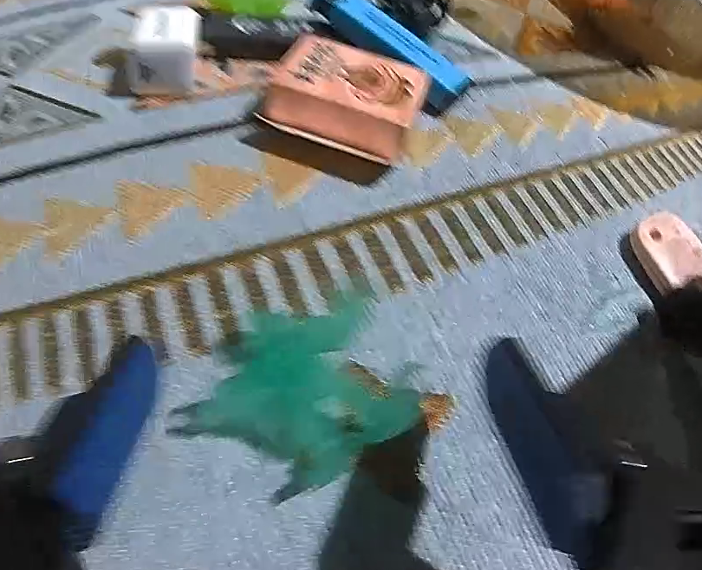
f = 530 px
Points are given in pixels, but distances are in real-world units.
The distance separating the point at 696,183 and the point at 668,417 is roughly 14cm.
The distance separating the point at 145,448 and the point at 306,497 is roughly 4cm.
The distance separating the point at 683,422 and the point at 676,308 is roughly 4cm.
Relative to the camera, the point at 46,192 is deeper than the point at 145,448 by 4cm.
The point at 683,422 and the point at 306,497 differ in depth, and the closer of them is the point at 306,497.
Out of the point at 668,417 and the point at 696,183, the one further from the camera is the point at 696,183.
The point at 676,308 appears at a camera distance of 17cm.
